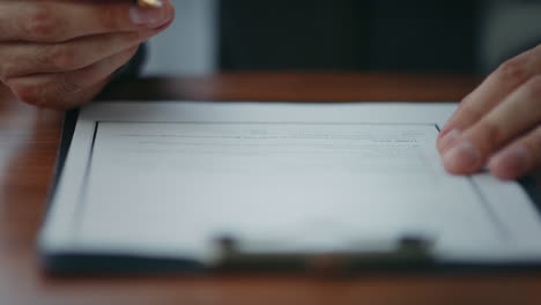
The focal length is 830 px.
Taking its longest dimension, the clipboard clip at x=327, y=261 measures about 0.100 m.
